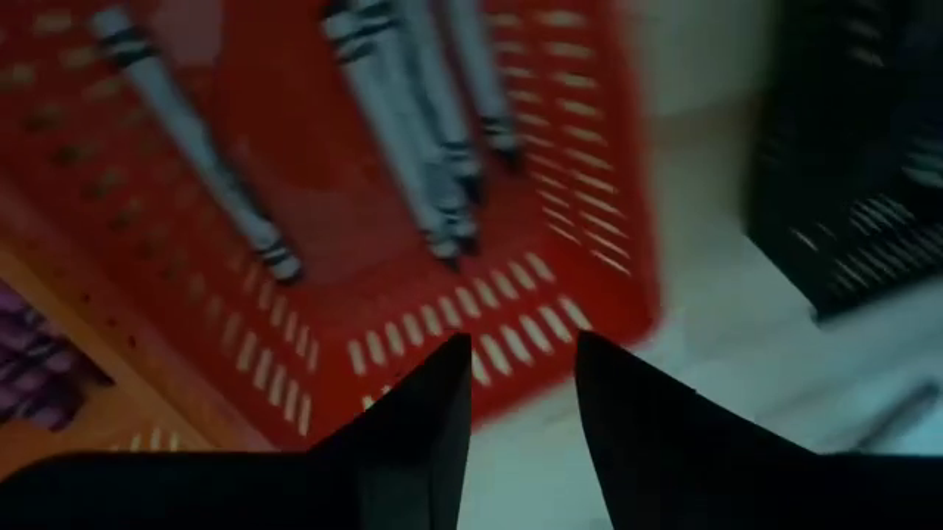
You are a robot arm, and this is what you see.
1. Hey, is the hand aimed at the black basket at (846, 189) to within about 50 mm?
no
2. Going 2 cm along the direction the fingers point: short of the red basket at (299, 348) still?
yes
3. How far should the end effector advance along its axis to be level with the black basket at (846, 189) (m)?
~0.055 m
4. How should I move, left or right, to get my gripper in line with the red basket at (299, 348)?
left
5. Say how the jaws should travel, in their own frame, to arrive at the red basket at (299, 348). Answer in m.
left by 0.066 m; down by 0.021 m; forward by 0.035 m
